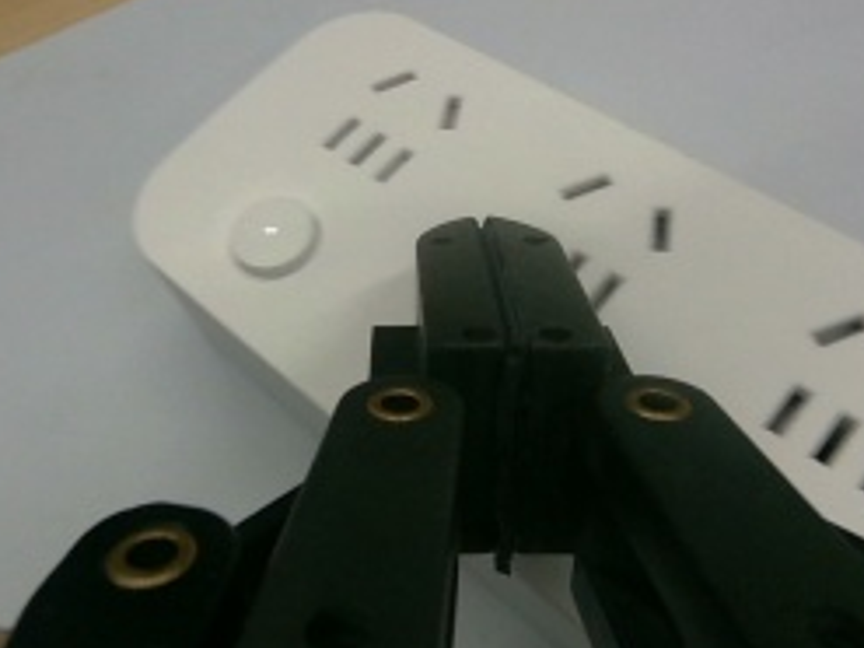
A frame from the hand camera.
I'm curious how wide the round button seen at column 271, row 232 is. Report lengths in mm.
Approximately 15 millimetres.

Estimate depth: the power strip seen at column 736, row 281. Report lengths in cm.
Roughly 11.3 centimetres from the viewpoint.

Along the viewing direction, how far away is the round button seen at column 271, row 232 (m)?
Depth: 0.130 metres.

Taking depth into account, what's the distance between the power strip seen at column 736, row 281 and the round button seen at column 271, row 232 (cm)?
approx 7.5 centimetres

